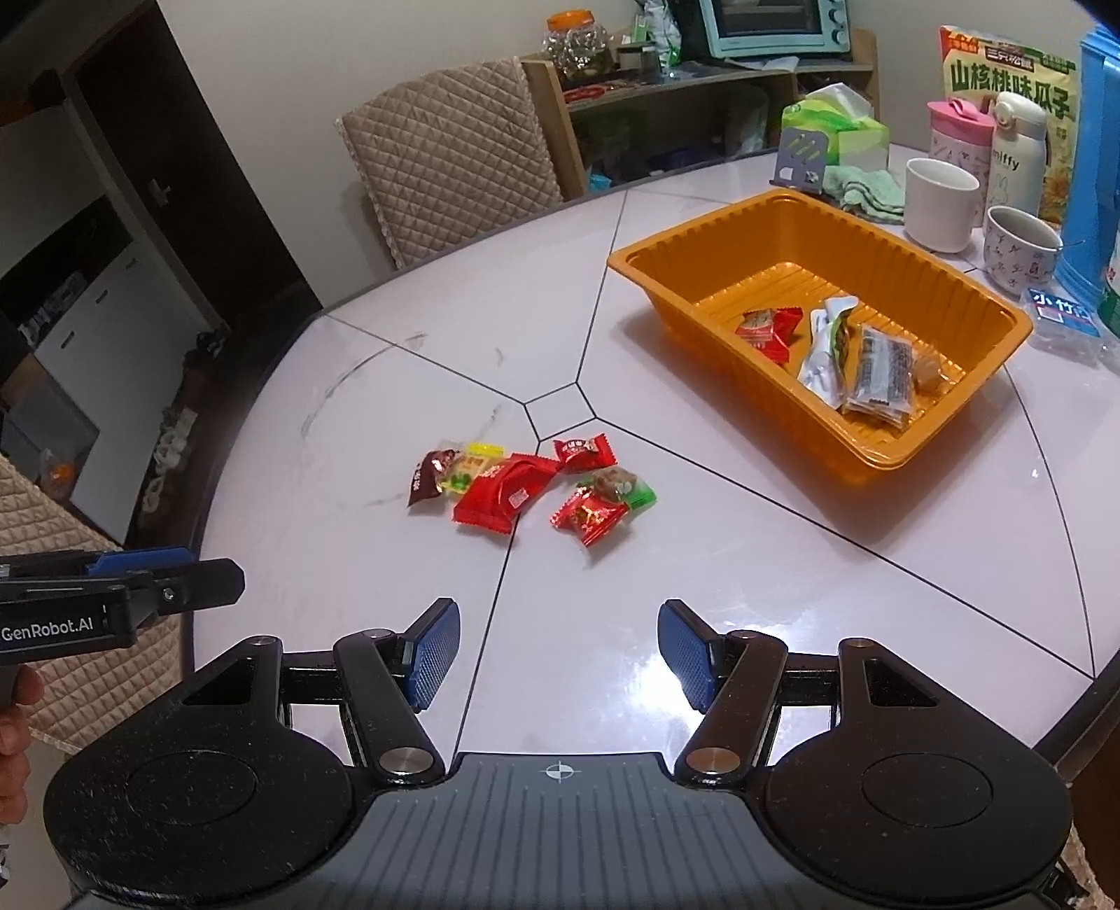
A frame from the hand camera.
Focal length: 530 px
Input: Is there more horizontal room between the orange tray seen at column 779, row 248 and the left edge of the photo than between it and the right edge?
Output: Yes
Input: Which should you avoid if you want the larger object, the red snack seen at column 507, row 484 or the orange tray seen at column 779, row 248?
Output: The red snack
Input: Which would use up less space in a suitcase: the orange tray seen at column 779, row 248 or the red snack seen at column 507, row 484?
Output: The red snack
